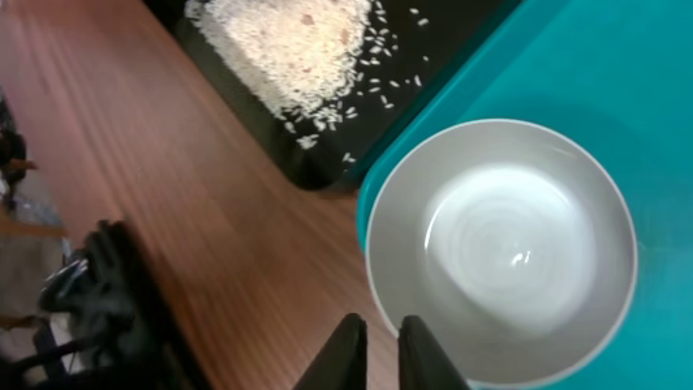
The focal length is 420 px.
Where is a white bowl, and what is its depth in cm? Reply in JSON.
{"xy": [502, 236], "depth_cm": 23.1}
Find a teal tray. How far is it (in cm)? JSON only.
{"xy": [620, 61], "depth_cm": 22.6}
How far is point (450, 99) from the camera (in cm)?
24.8
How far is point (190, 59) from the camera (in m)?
0.363
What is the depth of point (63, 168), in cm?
40.8
